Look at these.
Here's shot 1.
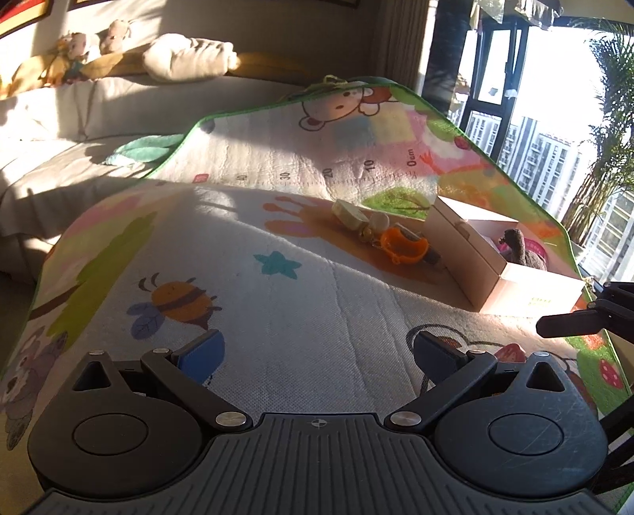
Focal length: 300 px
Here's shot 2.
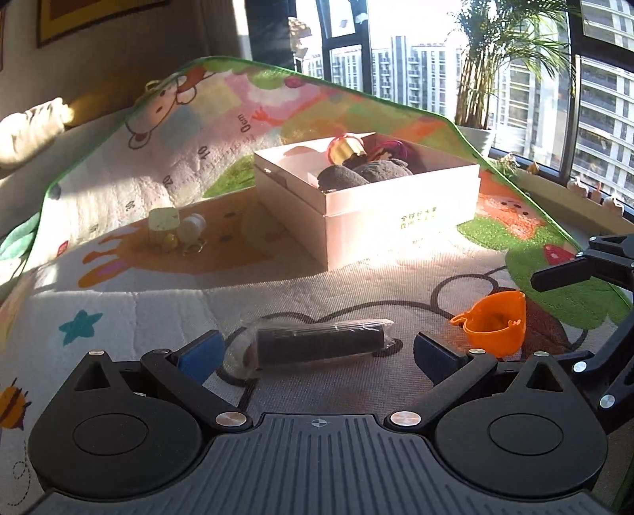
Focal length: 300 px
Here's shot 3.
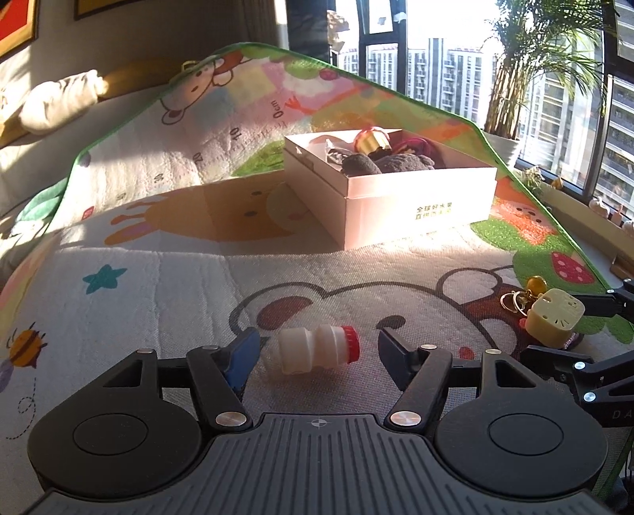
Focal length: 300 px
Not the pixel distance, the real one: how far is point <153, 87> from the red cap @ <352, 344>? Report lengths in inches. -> 50.7
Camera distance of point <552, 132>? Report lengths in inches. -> 60.1
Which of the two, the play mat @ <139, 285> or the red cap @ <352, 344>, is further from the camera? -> play mat
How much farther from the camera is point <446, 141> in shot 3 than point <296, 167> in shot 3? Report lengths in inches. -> 7.3
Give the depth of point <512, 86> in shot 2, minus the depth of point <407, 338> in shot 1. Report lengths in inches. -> 50.7
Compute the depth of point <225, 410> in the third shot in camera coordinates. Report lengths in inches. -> 2.5
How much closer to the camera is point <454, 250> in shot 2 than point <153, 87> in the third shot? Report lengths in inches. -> 25.8
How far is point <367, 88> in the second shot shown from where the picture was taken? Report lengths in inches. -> 101.1
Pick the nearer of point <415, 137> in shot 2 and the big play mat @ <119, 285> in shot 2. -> big play mat @ <119, 285> in shot 2
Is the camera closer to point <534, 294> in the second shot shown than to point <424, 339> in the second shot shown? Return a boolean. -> False
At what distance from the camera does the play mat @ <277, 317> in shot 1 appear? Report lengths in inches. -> 8.8
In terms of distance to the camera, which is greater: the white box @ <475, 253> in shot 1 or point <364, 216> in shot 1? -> point <364, 216> in shot 1
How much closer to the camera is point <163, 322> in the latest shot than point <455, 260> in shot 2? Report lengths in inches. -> 2.5
